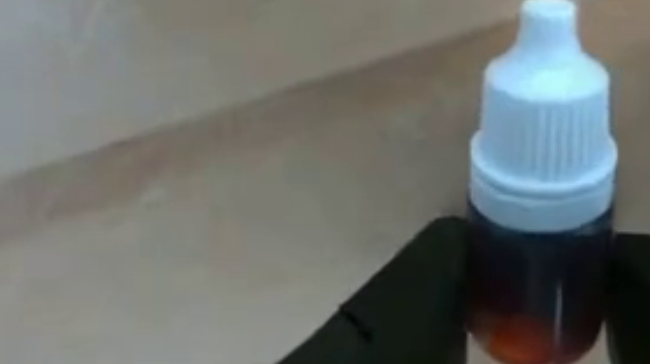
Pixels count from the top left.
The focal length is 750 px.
For this image, determine the depth of the tabletop at (75, 49). (in centimetres)

10 centimeters

Camera-wise, the surface at (207, 200) or the small red vial at (537, 246), which is closer?

the small red vial at (537, 246)

Need depth of the surface at (602, 149) from the camera. (in centimetres)

9 centimeters

What's the depth of the surface at (263, 339) in this frame in centimetres?

13 centimeters

depth of the surface at (293, 318)
(in centimetres)

12 centimeters

Estimate the distance between the camera and the surface at (630, 202). (in centimetres)

10 centimeters

At what distance from the camera does the surface at (600, 253) appear in centimetres?

9 centimeters

Depth estimate for the surface at (569, 281), please. (in centimetres)

9 centimeters

